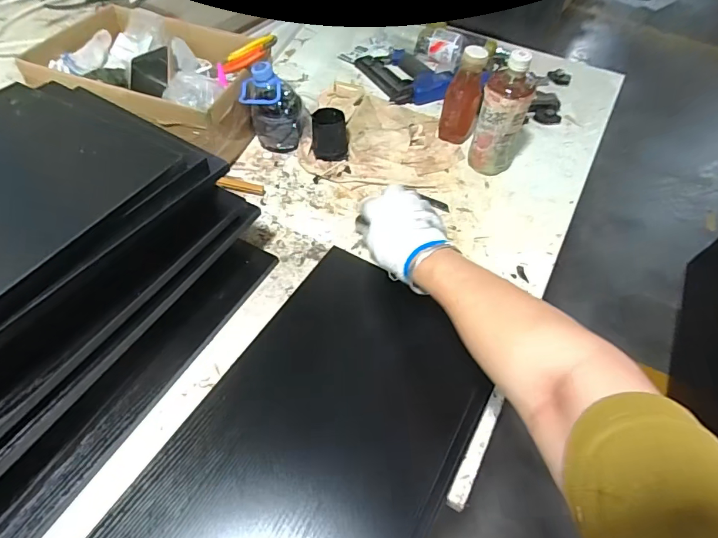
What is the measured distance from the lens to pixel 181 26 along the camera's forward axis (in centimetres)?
80.8

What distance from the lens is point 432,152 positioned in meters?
0.786

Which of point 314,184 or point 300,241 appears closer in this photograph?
point 300,241

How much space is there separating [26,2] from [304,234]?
96.5 cm

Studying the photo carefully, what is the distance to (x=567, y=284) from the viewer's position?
184.3 centimetres

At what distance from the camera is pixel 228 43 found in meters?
0.853

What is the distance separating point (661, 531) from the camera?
7.29 inches

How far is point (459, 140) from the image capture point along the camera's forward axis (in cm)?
82.7

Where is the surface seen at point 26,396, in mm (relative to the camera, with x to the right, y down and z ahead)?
(-280, 108, 371)

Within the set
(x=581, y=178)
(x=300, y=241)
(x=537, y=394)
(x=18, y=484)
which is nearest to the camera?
(x=537, y=394)

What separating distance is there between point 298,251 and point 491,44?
749 mm

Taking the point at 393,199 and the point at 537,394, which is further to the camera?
the point at 393,199

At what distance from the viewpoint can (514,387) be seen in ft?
1.056

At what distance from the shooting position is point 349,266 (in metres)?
0.581

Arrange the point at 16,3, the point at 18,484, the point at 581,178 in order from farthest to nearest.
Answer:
the point at 16,3, the point at 581,178, the point at 18,484

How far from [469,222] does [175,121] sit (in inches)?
18.59

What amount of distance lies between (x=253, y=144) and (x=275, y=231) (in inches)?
9.20

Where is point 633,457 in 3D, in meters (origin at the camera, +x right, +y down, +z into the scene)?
(0.131, 0.090, 0.210)

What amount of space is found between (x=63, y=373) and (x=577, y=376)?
1.373 feet

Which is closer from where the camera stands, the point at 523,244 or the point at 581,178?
the point at 523,244

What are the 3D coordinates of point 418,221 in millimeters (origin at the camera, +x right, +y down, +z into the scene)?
(65, -52, 485)

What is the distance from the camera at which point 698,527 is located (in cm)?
17.7

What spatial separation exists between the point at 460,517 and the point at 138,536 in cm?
106.1
